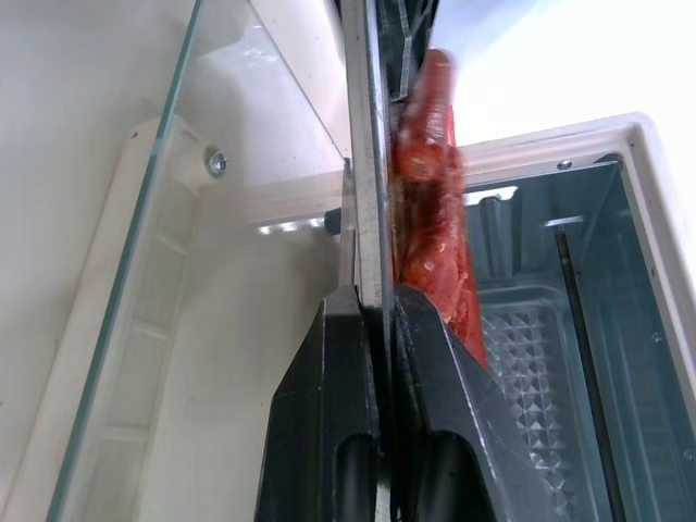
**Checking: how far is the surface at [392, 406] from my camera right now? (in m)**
Close to 0.07 m.

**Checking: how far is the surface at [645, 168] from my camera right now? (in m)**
Close to 0.21 m.

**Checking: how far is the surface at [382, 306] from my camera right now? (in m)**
Close to 0.07 m.

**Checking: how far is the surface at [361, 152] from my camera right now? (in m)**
Close to 0.08 m.

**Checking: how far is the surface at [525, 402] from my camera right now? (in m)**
Close to 0.32 m.

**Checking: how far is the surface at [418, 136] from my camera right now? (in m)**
Close to 0.11 m.

